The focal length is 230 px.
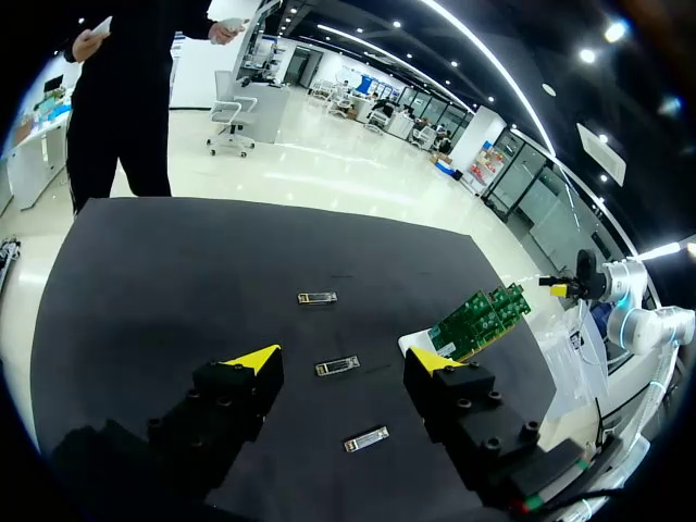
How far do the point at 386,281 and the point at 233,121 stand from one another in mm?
2283

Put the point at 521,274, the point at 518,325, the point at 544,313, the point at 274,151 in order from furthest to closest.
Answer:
the point at 521,274 > the point at 544,313 > the point at 274,151 > the point at 518,325

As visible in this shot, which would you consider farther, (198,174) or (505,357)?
(198,174)

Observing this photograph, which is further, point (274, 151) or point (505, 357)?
point (274, 151)

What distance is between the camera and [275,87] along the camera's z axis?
197.8 centimetres

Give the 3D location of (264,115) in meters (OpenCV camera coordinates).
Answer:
(-1.035, -1.810, 2.209)

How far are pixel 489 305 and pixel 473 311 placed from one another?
2.6 cm

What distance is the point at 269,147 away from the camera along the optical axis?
2456 millimetres

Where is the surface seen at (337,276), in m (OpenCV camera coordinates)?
(-0.021, 0.020, 0.388)

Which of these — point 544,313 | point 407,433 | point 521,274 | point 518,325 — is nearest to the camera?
point 407,433

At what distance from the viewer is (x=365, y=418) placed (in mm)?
243

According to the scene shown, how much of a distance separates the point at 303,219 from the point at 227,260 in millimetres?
189

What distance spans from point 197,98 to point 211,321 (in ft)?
14.55

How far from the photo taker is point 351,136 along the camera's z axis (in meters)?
4.02

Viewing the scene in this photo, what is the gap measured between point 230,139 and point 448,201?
3624 millimetres

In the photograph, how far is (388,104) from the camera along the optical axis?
468.1 centimetres

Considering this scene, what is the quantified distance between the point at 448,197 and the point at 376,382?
4382 mm

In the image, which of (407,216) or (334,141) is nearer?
(407,216)

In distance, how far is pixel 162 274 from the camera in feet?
0.80

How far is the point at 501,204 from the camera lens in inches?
193.50

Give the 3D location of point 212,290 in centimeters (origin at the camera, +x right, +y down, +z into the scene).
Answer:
(-18.8, 3.5, 27.1)

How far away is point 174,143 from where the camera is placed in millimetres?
1765

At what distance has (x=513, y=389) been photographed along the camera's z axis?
370 mm
